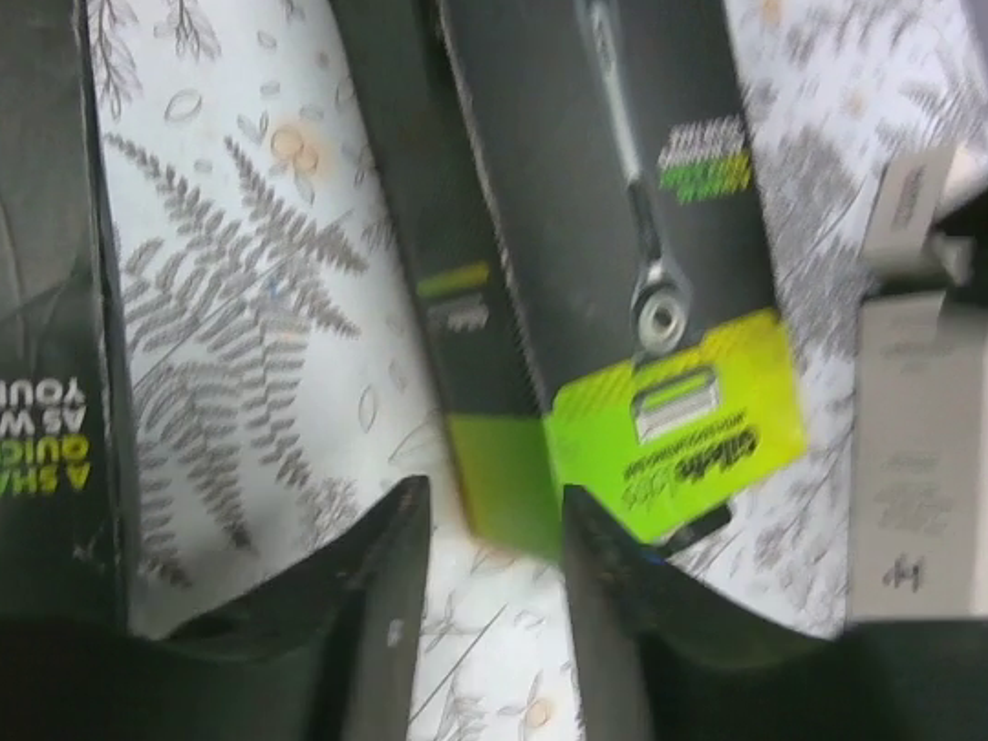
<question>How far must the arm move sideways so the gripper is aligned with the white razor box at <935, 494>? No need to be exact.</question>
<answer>Just about 18 centimetres right.</answer>
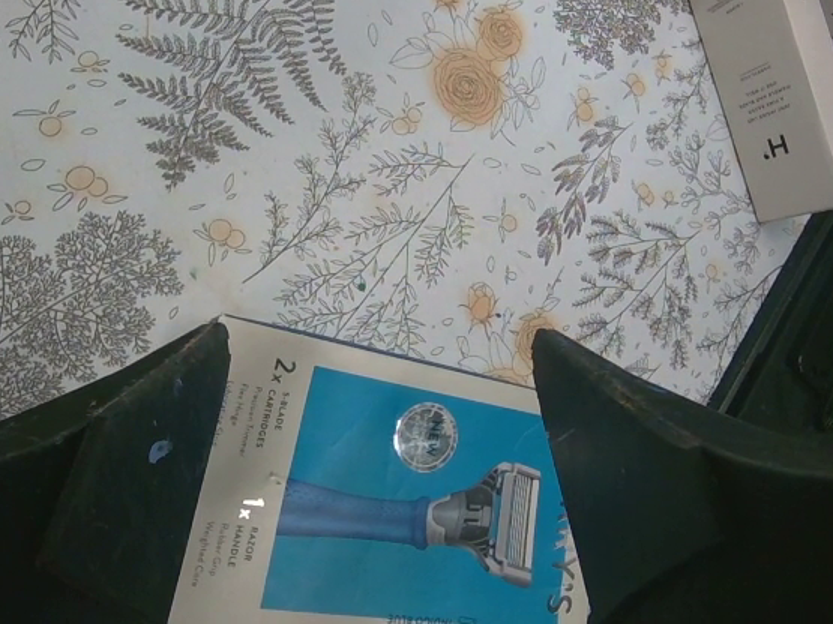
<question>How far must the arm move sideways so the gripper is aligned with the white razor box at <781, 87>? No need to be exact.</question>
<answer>Just about 24 centimetres right.</answer>
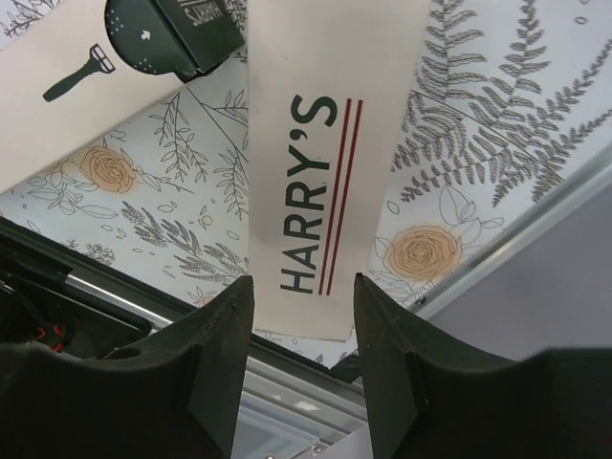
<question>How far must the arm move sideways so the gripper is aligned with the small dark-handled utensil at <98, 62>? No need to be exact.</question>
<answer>Just about 6 centimetres left.</answer>
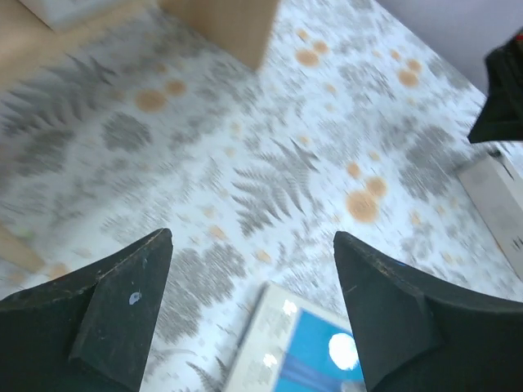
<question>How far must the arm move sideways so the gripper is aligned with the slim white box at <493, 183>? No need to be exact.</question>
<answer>Just about 32 centimetres right.</answer>
